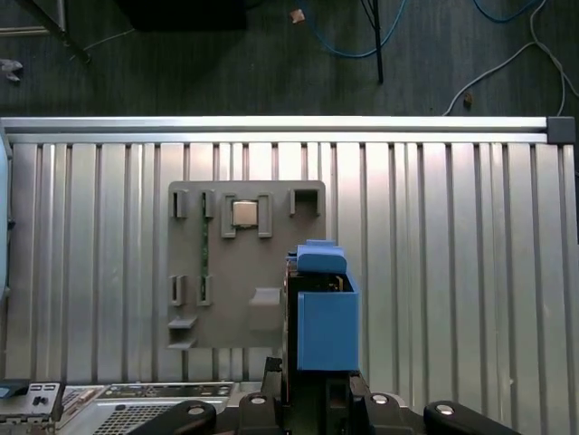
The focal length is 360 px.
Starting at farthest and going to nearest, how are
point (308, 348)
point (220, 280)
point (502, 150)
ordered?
point (502, 150), point (220, 280), point (308, 348)

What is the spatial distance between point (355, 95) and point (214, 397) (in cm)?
117.8

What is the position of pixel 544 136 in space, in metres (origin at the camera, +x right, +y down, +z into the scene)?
(0.355, -0.119, 0.493)

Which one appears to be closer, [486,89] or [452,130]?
[452,130]

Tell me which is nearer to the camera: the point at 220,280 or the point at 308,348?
the point at 308,348

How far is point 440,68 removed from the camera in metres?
1.341

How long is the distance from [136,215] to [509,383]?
21.57 inches

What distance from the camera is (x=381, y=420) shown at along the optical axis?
9.6 cm

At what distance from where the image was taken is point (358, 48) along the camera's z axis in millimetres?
1332

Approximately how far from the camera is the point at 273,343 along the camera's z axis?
1.528ft

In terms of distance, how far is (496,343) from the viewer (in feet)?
1.563

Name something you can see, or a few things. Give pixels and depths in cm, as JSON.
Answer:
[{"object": "grey fixture plate", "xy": [240, 272], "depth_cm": 46.6}]

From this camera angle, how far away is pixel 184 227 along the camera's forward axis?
0.466 m

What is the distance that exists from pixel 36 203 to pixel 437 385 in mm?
588

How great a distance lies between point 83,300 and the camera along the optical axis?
0.467 m

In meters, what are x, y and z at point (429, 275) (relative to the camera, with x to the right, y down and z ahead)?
(0.188, 0.073, 0.479)

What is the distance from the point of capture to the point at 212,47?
51.91 inches

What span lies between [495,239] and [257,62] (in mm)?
1111
